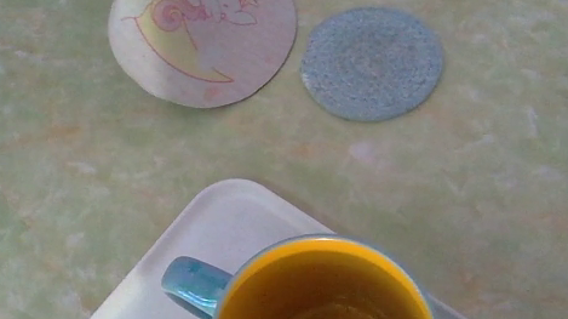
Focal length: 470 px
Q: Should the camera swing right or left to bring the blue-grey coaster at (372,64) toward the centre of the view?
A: right
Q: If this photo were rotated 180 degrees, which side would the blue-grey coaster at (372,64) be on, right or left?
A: left
